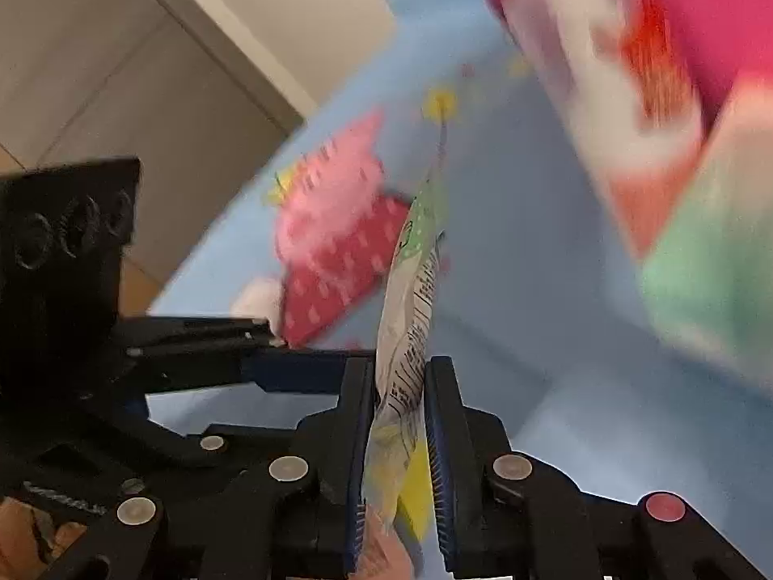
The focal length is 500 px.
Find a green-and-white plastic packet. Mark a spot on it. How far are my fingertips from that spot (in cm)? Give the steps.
Where the fingertips would meet: at (405, 382), depth ≈ 12.9 cm
Green-and-white plastic packet: at (399, 389), depth ≈ 11.3 cm
Forward = object depth - fingertip depth = 11.3 - 12.9 = -1.6 cm
Right of the fingertips ≈ -0.2 cm
Down from the fingertips ≈ -0.3 cm
Total distance = √(forward² + right² + down²) = √((-1.6)² + (-0.2)² + (-0.3)²) = 1.6 cm
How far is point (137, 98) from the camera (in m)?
1.224
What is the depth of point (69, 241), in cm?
14.8
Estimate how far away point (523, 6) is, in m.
0.125
